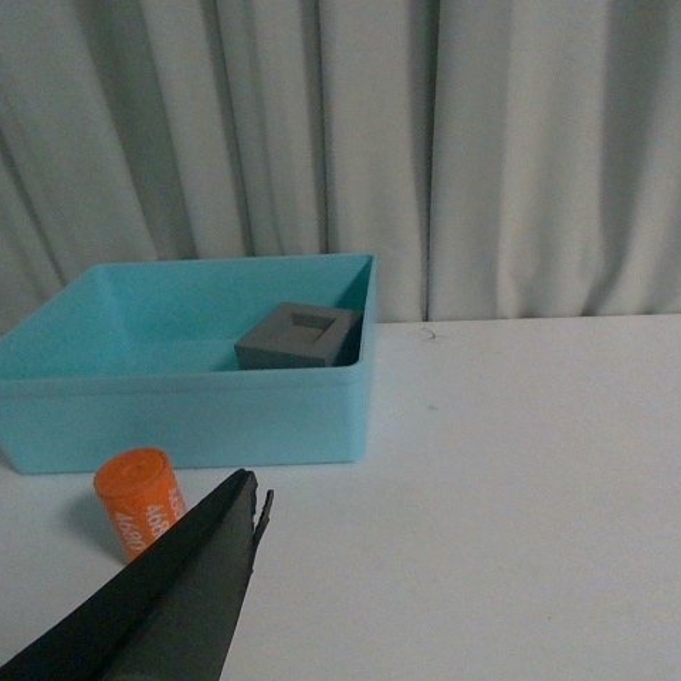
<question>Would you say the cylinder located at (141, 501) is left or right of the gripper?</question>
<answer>Left, as far as I can tell.</answer>
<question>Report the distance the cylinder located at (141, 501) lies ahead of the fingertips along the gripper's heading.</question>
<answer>Still 18.1 cm.</answer>
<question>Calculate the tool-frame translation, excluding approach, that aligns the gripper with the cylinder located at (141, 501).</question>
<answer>It's 18.2 cm to the left and 19.1 cm down.</answer>
